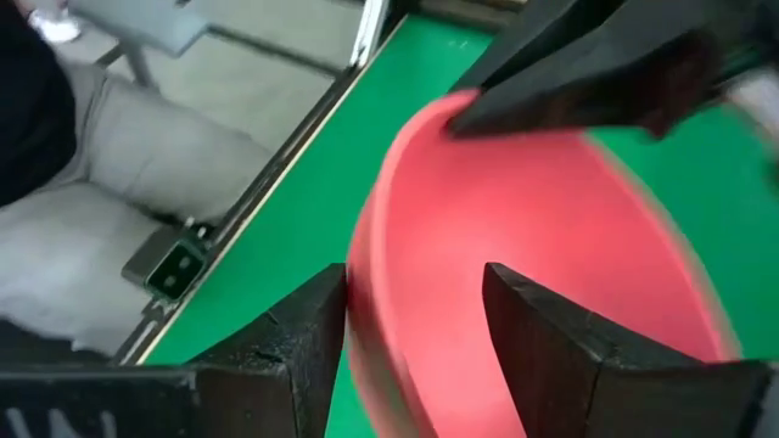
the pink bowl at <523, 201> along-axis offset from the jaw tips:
0.074 metres
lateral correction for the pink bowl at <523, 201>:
Right
